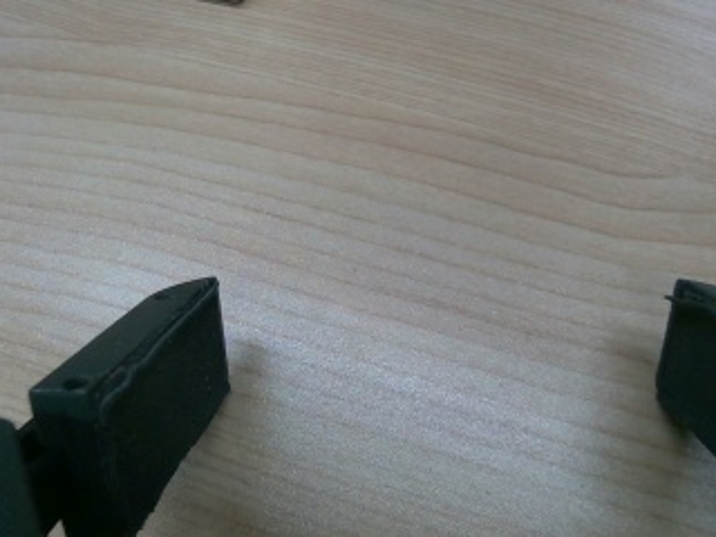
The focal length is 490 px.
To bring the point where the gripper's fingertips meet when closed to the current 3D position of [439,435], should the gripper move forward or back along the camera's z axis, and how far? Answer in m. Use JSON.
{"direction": "back", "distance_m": 0.017}

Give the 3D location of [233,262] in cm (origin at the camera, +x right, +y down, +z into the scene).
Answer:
(-2.8, -0.1, 11.4)

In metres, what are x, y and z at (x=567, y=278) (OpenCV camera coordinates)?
(0.047, 0.002, 0.106)

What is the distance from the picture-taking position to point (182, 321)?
74 mm

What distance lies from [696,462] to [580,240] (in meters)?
0.051

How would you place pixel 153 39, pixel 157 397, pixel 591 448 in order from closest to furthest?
pixel 157 397
pixel 591 448
pixel 153 39

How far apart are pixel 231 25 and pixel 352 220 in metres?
0.081

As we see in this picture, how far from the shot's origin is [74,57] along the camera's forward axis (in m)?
0.150

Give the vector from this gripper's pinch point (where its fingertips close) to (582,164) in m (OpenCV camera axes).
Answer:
(0.039, -0.033, 0.008)

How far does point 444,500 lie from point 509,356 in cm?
3.1

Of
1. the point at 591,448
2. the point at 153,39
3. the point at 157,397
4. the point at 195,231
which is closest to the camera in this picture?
the point at 157,397

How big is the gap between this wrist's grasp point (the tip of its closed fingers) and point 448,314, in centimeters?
0.8

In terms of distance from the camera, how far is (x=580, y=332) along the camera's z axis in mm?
100

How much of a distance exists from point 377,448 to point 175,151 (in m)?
0.091

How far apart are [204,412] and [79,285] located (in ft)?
0.179

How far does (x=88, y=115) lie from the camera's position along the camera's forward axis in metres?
0.139

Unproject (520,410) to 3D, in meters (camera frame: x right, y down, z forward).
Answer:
(0.032, 0.028, 0.094)

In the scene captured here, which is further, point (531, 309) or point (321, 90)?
point (321, 90)

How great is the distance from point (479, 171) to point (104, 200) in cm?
9.4

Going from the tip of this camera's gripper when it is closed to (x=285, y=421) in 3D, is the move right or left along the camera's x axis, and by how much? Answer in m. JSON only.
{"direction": "left", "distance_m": 0.032}

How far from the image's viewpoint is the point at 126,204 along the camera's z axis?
12.4 cm

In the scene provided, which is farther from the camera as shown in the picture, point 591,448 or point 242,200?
point 242,200

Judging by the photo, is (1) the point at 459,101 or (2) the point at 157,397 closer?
(2) the point at 157,397

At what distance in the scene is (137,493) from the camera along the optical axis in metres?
0.065

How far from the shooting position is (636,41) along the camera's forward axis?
0.137 metres

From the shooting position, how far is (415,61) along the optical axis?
5.50 inches

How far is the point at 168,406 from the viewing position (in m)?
0.071
